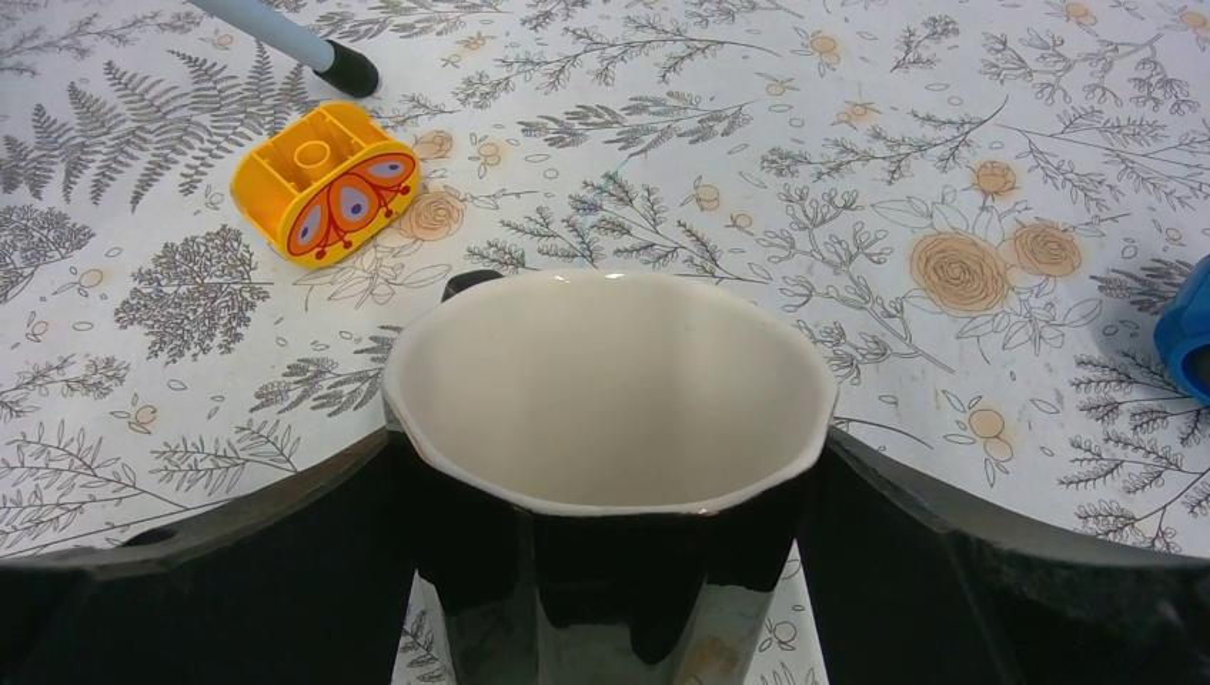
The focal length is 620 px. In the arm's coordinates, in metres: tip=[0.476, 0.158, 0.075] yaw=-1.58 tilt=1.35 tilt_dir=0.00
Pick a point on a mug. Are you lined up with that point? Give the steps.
Mug: pixel (611, 403)
Going straight down, the gripper lands at: (607, 432)
Offset right in the picture ≈ 0.001 m
Offset up in the picture ≈ 0.006 m
Picture right, in the arm's axes = (cos(yaw), sin(yaw)) = (cos(-1.58), sin(-1.58)) = (-0.009, -1.000)
Picture up, in the arm's axes = (-sin(yaw), cos(yaw)) = (1.000, -0.009)
Move = offset right × picture right + offset up × picture up = 0.001 × (-0.009, -1.000) + 0.006 × (1.000, -0.009) = (0.006, -0.001) m
New position = tip + move = (0.476, 0.158) + (0.006, -0.001) = (0.482, 0.157) m
Length of the move = √(0.006² + (-0.001)²) = 0.006 m
Lined up (within 0.02 m)? 0.006 < 0.02, so yes
